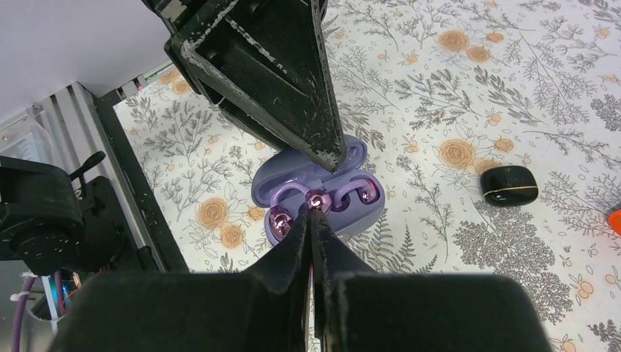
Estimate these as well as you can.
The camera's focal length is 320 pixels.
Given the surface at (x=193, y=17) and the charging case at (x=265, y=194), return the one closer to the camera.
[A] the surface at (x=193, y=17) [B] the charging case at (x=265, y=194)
A
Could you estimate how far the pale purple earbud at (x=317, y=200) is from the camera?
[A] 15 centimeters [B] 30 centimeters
A
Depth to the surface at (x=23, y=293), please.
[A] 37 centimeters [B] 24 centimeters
A
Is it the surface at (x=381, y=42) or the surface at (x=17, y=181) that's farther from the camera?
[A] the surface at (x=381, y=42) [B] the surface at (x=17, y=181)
A
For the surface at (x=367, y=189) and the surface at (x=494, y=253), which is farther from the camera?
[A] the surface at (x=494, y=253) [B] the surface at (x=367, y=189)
A
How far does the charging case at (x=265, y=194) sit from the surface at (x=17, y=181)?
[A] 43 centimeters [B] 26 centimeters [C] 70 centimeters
B
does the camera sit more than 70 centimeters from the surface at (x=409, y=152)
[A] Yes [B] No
B
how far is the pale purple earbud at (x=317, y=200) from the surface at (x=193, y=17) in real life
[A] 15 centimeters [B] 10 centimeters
B
